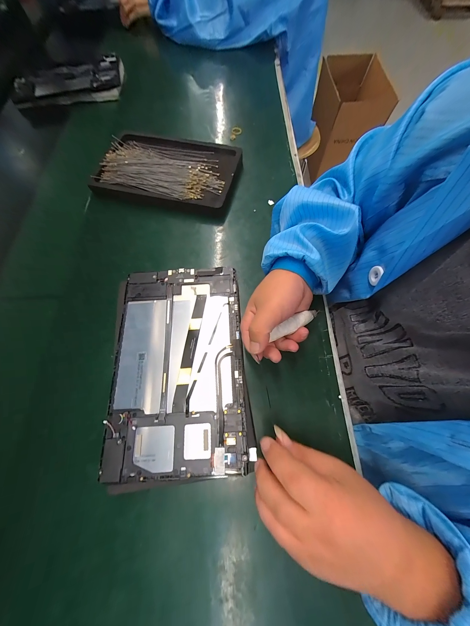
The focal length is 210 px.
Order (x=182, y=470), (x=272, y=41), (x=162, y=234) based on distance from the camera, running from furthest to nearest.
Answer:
(x=272, y=41) → (x=162, y=234) → (x=182, y=470)

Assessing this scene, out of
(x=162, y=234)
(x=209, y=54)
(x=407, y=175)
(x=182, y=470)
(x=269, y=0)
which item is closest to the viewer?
(x=407, y=175)

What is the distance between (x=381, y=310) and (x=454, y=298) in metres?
0.07

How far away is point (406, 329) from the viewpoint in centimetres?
21.3

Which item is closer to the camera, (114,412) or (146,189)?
(114,412)

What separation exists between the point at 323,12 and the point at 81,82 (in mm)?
648

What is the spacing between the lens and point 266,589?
19.7cm

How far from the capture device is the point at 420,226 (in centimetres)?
16.8

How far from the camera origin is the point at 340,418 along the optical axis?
250 mm

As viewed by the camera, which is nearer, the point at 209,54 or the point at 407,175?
the point at 407,175

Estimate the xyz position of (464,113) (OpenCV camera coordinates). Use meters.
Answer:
(0.158, -0.137, 0.147)

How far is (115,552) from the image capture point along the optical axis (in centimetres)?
20.5

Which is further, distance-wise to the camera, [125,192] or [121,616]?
[125,192]

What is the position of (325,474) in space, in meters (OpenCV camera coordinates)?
(0.070, 0.125, 0.164)

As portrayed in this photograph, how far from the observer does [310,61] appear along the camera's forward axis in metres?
0.62

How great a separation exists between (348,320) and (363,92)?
1.41 meters

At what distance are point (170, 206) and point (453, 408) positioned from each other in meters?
0.43

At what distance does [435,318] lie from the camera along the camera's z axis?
17.2 centimetres

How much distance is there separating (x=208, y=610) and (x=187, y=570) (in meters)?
0.03

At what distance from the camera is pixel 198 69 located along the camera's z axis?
0.61 metres

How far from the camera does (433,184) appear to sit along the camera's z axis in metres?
0.17

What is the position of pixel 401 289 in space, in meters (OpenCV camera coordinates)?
(0.154, -0.021, 0.197)
